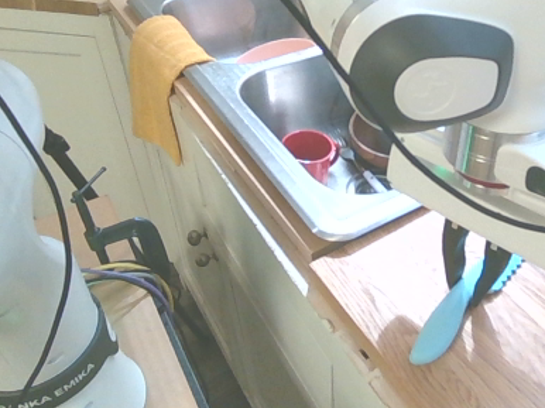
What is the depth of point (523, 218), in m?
0.453
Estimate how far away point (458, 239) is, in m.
0.525
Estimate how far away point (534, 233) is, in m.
0.451
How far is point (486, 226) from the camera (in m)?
0.484
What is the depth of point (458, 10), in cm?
35.3
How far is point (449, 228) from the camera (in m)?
0.527
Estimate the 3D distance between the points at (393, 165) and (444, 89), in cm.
18.9
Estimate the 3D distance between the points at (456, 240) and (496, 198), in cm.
7.8
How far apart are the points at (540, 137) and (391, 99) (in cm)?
13.1
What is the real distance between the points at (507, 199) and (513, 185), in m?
0.037
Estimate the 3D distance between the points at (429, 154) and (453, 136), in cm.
6.1
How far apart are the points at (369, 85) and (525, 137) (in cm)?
13.4
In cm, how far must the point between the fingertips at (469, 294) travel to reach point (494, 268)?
6.6
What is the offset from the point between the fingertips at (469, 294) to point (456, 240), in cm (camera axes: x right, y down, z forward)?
-1.9, -6.0, -3.3
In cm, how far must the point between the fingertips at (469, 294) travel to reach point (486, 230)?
10.6
